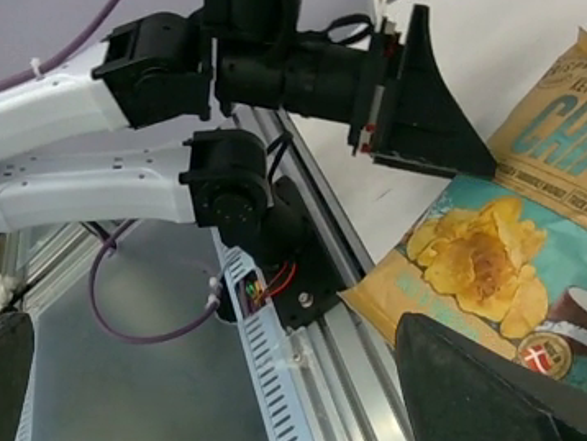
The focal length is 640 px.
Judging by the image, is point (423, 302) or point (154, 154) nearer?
point (423, 302)

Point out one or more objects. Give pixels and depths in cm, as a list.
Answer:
- tan bag (582, 212): 39.6 cm

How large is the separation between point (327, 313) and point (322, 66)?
228mm

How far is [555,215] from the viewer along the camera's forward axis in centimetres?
40.7

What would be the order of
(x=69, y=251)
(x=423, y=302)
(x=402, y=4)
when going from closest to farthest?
(x=423, y=302), (x=402, y=4), (x=69, y=251)

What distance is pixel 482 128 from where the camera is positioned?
1.951ft

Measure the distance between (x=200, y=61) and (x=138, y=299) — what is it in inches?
16.18

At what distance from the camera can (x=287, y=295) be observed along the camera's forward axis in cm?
61.4

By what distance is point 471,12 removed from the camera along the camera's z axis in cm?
69.7

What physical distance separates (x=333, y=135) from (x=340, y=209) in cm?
11.4

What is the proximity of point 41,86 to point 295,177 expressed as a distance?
0.320m

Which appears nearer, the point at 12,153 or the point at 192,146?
the point at 12,153

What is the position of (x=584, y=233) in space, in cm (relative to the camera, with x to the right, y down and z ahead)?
(16.6, 0.8, 38.9)

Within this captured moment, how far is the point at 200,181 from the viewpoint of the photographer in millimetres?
546

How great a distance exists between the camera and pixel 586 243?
0.387m

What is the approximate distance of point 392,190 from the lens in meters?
0.620

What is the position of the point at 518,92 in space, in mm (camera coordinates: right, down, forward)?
(196, -112, 591)

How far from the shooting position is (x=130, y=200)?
56.3cm
